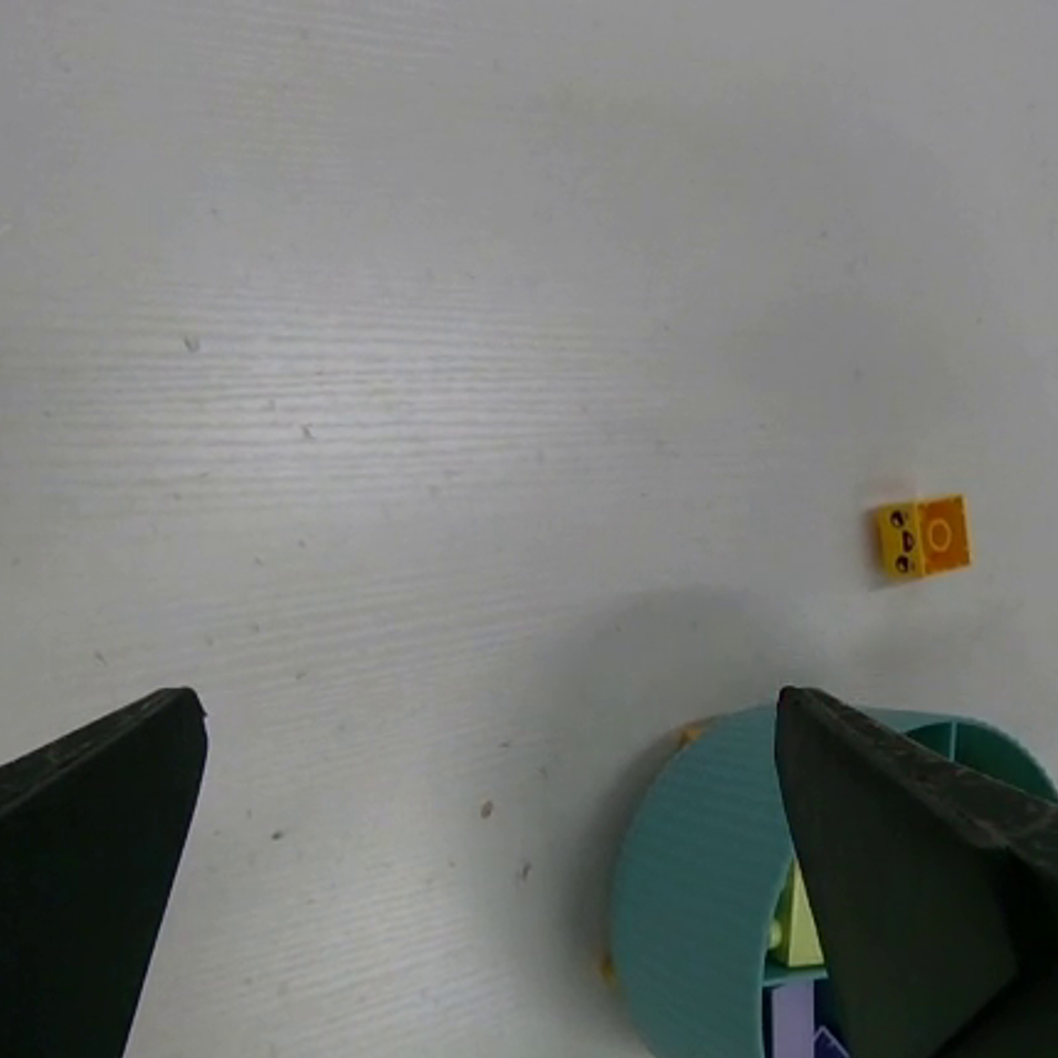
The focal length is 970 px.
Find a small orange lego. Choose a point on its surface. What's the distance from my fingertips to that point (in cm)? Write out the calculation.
Where the fingertips would meet: pixel (482, 711), depth ≈ 14.9 cm
Small orange lego: pixel (921, 531), depth ≈ 39.8 cm
Forward = object depth - fingertip depth = 39.8 - 14.9 = 24.9 cm
Right of the fingertips ≈ 17.2 cm
Down from the fingertips ≈ -4.7 cm
Straight-line distance = √(forward² + right² + down²) = √(24.9² + 17.2² + (-4.7)²) = 30.6 cm
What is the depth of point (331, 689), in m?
0.298
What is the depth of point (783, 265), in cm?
38.6
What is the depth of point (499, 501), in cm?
32.5
